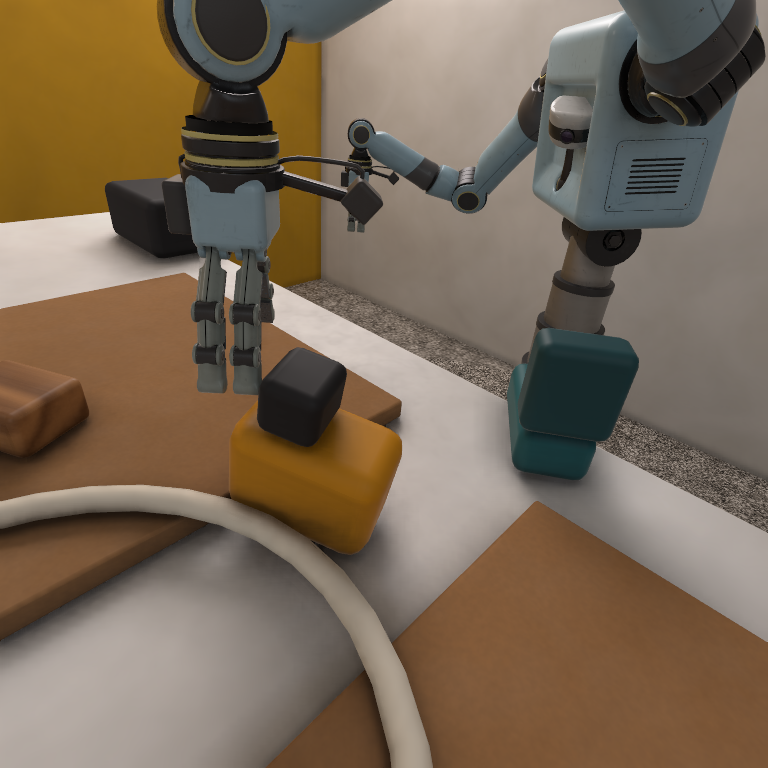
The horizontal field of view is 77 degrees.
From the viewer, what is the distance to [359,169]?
13.43 inches

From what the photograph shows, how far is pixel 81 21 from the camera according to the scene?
68.45 inches

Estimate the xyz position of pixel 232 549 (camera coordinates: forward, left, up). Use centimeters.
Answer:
(41.1, 13.0, -14.1)

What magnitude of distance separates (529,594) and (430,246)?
2.190 metres

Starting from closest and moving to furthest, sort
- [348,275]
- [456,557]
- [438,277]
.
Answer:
[456,557], [438,277], [348,275]

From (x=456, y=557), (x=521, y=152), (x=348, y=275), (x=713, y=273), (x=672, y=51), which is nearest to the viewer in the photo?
(x=456, y=557)

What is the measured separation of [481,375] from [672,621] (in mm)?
1853

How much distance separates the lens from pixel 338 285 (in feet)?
9.777

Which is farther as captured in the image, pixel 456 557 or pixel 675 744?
pixel 456 557

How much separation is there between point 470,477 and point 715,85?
1.796 feet

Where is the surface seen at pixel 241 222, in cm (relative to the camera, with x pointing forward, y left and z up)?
(32.4, 9.6, 10.9)

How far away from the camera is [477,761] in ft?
0.879

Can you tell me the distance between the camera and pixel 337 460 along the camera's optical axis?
35.7cm

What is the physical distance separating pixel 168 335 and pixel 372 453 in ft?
1.447

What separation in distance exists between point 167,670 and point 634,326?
1909mm

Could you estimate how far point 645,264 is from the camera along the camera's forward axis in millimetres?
1730

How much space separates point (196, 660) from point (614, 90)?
0.847 meters

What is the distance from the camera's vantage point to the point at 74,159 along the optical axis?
1.894 metres

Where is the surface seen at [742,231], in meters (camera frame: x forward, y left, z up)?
(1.505, -1.123, 0.478)

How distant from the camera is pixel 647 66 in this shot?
1.811ft

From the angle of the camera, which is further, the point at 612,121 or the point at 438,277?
the point at 438,277

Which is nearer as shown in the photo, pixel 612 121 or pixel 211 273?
pixel 211 273

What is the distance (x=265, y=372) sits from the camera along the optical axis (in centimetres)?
61.0
